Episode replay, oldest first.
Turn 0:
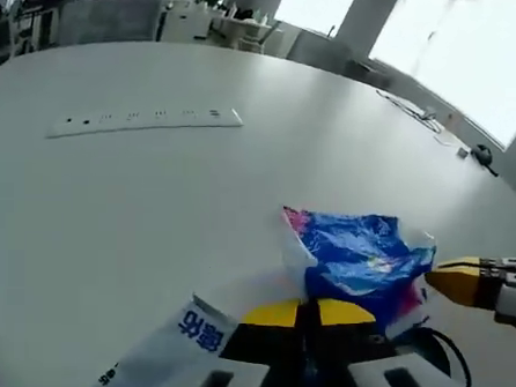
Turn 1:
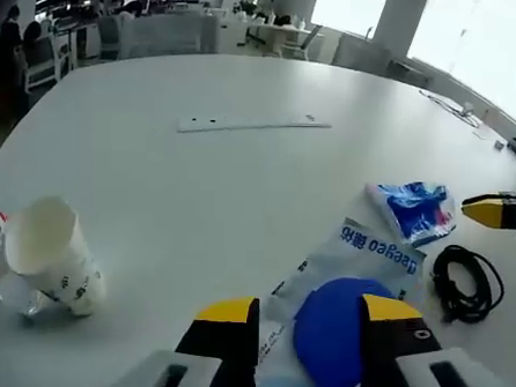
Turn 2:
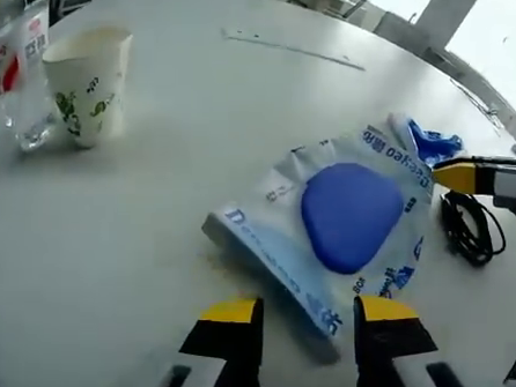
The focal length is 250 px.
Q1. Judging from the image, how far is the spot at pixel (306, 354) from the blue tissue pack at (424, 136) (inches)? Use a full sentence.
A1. distance from the spot at pixel (306, 354) to the blue tissue pack at (424, 136) is roughly 11.3 inches

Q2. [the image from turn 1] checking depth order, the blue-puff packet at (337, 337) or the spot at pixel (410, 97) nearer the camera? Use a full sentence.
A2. Comparing how far the blue-puff packet at (337, 337) and the spot at pixel (410, 97) are from the camera, the nearer is the blue-puff packet at (337, 337).

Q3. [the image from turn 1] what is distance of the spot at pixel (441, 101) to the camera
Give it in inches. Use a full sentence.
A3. The depth of the spot at pixel (441, 101) is 42.8 inches.

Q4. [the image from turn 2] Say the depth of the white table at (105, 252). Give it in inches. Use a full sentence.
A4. From the lens, the white table at (105, 252) is about 4.9 inches away.

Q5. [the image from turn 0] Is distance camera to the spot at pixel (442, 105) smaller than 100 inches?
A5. yes

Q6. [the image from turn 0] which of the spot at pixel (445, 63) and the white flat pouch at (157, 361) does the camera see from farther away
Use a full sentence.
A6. In terms of distance to the camera, between the spot at pixel (445, 63) and the white flat pouch at (157, 361) the larger belongs to the spot at pixel (445, 63).

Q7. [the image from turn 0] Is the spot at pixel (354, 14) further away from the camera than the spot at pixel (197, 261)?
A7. yes

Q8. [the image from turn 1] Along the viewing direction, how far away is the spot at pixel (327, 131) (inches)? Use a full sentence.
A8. The z-distance from the camera to the spot at pixel (327, 131) is 17.4 inches.

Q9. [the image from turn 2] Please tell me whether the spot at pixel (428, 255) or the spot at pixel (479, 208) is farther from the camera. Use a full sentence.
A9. Between the spot at pixel (428, 255) and the spot at pixel (479, 208), the object deeper in the scene is the spot at pixel (479, 208).

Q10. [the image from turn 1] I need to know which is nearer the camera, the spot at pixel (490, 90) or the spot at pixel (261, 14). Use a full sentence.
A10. Looking at the spot at pixel (490, 90) and the spot at pixel (261, 14), what sits nearer the lens is the spot at pixel (490, 90).

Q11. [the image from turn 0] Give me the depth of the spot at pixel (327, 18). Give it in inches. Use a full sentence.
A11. The distance between the lens and the spot at pixel (327, 18) is 106.5 inches.

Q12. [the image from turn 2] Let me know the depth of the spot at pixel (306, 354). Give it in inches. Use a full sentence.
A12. In camera coordinates, the spot at pixel (306, 354) has a depth of 4.5 inches.

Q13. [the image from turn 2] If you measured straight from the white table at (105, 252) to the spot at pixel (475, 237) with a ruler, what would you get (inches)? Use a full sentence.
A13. The distance separating the white table at (105, 252) and the spot at pixel (475, 237) is roughly 13.3 inches.

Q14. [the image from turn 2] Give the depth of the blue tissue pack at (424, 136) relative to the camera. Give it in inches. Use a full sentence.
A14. The blue tissue pack at (424, 136) lies at roughly 10.1 inches from the camera.

